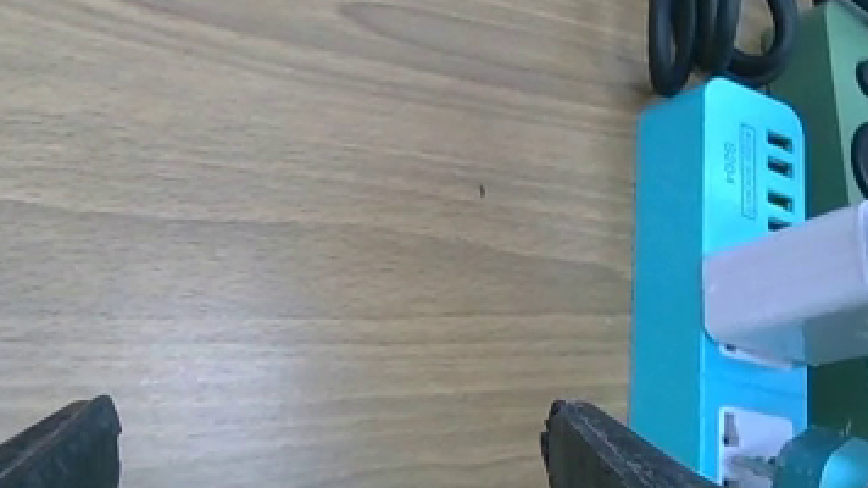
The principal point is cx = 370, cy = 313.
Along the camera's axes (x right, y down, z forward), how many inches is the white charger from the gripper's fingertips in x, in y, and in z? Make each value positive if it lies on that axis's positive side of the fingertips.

5.3, -1.0, 4.0

